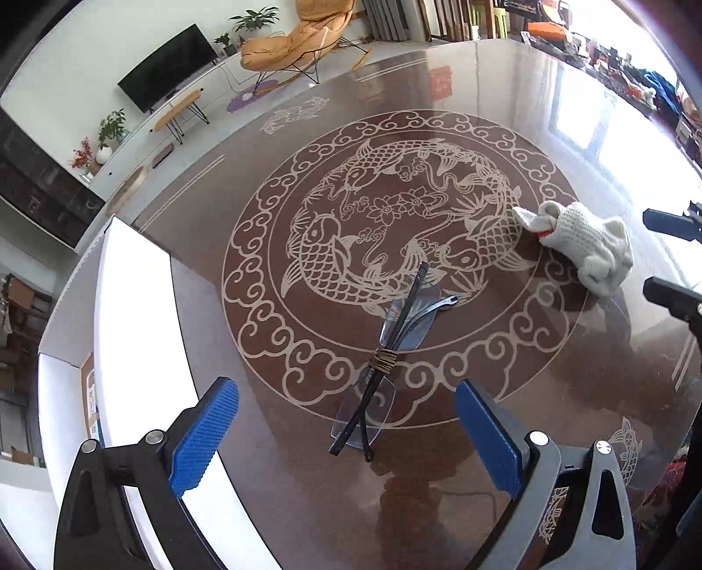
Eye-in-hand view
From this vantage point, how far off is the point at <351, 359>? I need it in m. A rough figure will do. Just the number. 0.19
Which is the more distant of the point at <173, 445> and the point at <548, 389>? point at <548, 389>
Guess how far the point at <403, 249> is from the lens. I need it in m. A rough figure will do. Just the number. 0.20
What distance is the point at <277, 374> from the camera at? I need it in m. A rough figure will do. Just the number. 0.20
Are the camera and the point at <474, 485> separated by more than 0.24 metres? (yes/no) no
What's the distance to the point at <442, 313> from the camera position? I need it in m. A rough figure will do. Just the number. 0.18
